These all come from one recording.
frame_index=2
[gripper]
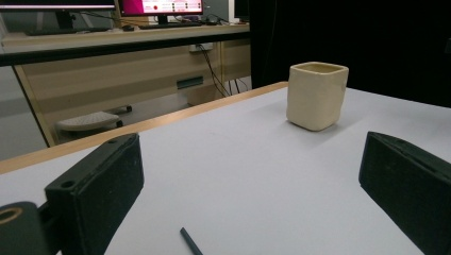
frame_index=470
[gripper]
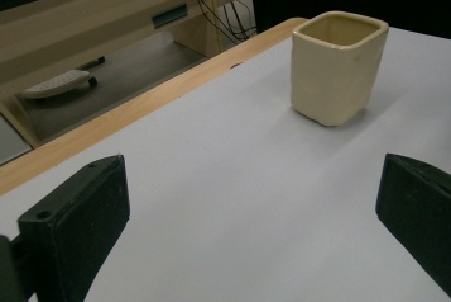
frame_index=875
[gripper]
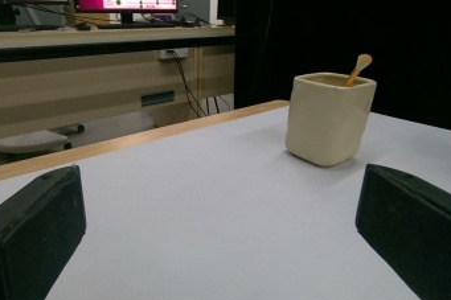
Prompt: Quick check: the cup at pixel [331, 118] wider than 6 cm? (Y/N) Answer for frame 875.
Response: Y

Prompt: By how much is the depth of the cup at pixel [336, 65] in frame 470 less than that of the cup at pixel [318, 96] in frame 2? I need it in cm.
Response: 10.2

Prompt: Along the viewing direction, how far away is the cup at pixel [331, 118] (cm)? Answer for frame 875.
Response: 34.2

